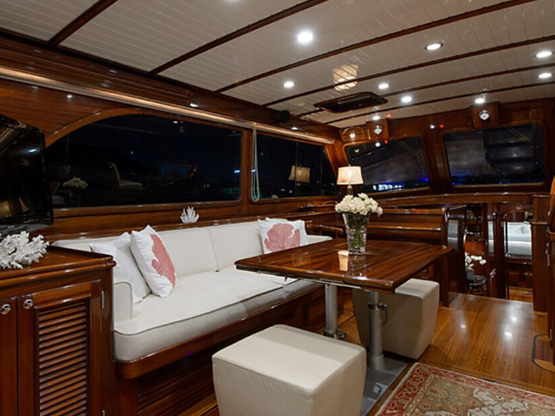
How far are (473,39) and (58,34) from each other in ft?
9.96

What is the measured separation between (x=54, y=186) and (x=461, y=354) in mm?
3380

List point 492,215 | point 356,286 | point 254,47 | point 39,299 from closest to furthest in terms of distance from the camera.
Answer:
point 39,299, point 356,286, point 254,47, point 492,215

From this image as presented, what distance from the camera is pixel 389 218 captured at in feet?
14.5

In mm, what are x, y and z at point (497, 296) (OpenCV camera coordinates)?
(3204, 1286, 5706)

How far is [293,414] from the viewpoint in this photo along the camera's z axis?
1.49 metres

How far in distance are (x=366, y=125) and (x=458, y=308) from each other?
3.23 metres

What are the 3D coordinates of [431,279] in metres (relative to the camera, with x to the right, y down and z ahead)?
(1.66, 0.77, 4.19)

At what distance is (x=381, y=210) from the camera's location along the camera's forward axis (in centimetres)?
267

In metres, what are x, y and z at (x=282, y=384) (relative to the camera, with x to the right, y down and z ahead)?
(0.01, 0.71, 1.51)

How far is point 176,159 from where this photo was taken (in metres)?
3.78

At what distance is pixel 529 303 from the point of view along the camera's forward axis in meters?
4.21

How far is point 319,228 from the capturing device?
459 centimetres

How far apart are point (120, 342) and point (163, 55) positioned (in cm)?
219

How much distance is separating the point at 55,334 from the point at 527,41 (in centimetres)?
366

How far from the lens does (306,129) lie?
221 inches

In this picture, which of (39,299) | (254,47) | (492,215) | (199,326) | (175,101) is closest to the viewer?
(39,299)

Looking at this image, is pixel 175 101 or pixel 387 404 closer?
pixel 387 404

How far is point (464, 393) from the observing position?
93.2 inches

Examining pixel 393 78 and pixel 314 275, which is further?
pixel 393 78

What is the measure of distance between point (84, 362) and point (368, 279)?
4.57ft

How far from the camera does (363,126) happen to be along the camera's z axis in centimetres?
616

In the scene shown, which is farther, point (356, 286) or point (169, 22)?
point (169, 22)
